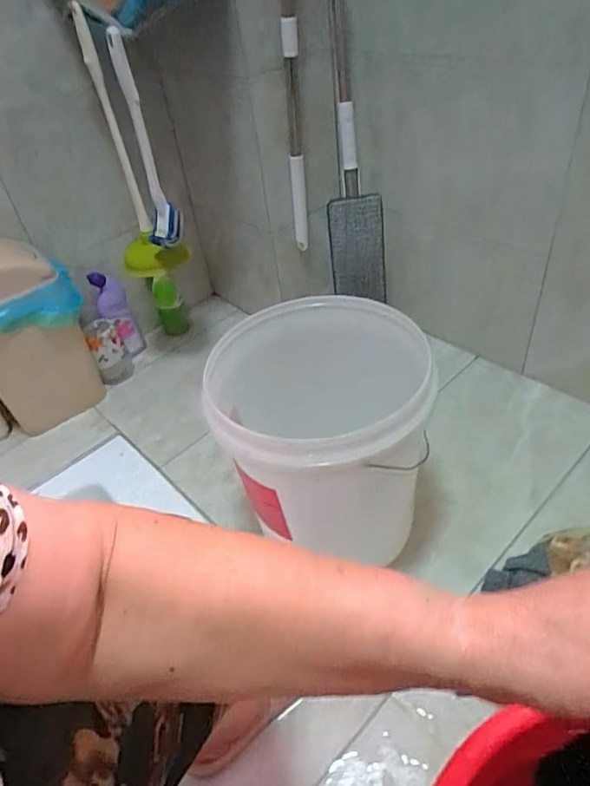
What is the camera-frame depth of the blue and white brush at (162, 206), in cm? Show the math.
Edges: (120, 28), (169, 248)
Real size across the view ≈ 36.0 cm
Size in the image = √((169 − 120)² + (248 − 28)²) = 225 px
Focal length ≈ 530 px
Distance from the camera = focal length × real size ÷ size in the image = 530 × 36.0 ÷ 225 = 84.8 cm
